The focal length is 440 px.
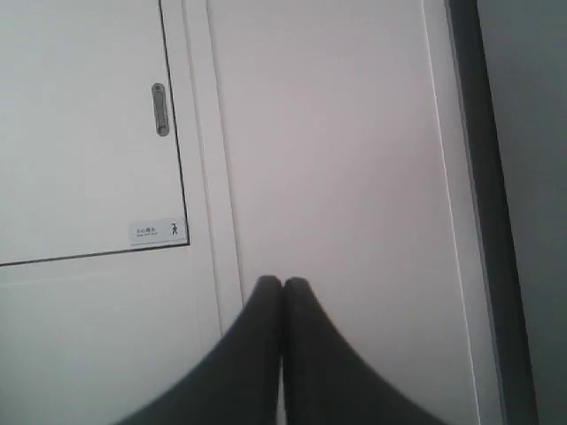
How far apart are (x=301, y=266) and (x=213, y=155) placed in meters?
0.38

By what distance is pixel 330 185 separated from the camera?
45.25 inches

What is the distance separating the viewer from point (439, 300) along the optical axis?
1123 millimetres

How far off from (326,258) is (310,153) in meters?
0.28

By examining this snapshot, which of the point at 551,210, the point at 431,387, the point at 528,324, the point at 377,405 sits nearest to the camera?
the point at 377,405

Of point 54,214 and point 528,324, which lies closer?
point 528,324

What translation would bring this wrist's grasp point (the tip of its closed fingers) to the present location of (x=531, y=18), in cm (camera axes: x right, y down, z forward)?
(51.0, -39.1, 78.1)

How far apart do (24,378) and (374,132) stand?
1.16m

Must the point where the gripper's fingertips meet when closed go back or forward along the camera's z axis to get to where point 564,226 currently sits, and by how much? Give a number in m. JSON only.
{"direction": "forward", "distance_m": 0.769}

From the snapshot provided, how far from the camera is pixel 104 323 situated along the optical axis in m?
1.19

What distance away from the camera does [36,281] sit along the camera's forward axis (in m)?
1.20

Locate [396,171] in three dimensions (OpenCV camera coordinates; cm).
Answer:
(29.8, -5.8, 114.3)

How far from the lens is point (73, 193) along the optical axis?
3.924ft

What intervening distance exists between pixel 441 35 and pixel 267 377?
1234 mm

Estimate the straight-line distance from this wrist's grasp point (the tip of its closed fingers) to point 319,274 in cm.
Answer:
104.4

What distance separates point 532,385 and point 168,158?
1071mm

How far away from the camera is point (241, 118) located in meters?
1.17

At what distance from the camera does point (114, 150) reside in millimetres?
1188

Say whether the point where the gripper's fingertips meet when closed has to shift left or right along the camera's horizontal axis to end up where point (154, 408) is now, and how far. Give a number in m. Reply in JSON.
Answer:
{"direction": "left", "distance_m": 0.017}

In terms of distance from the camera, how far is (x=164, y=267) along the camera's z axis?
118.0cm

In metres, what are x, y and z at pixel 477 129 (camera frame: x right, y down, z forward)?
(0.487, -0.159, 1.101)

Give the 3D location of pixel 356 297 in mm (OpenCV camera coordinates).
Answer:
(193, 272, 1136)

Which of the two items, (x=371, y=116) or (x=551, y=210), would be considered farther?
(x=371, y=116)

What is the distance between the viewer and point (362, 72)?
3.800 ft

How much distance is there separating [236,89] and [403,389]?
0.89 metres

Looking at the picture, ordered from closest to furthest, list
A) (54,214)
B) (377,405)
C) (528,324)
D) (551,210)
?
(377,405), (551,210), (528,324), (54,214)

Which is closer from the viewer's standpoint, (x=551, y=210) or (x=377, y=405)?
(x=377, y=405)
